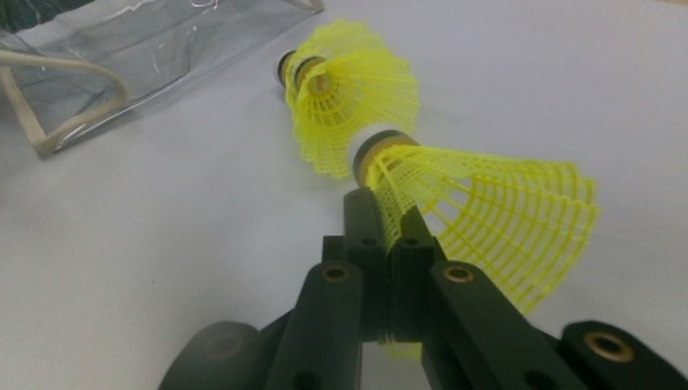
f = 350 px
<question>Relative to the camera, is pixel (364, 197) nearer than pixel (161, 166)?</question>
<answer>yep</answer>
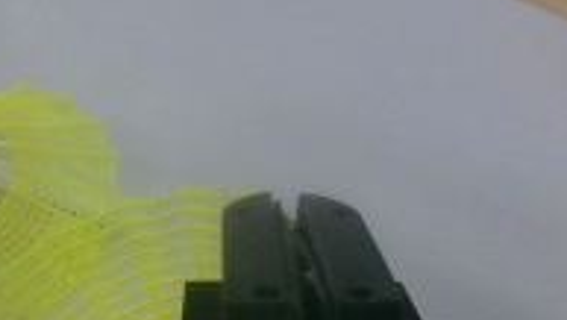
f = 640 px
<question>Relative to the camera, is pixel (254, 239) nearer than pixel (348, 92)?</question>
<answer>yep</answer>
